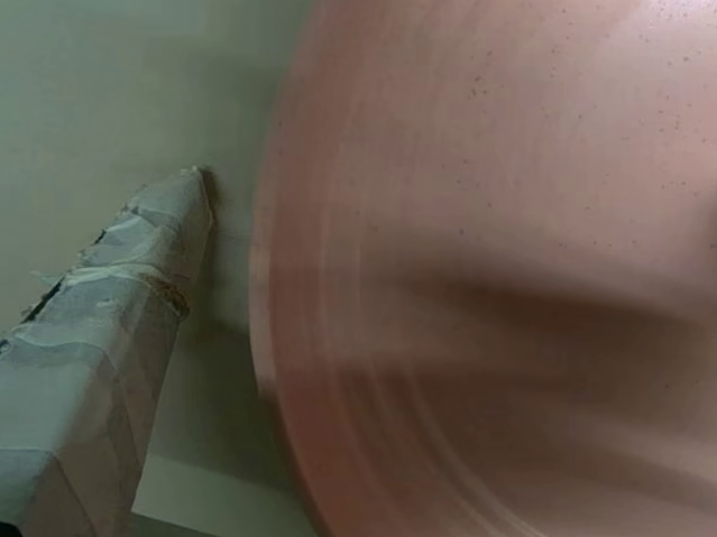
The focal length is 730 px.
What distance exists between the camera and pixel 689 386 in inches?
5.81

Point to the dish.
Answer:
(594, 111)

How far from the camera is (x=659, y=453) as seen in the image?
151 millimetres

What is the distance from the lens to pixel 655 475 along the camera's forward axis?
0.153 metres

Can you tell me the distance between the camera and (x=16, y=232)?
144 millimetres

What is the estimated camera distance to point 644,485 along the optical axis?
0.153 meters

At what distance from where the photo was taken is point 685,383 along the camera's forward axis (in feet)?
0.483
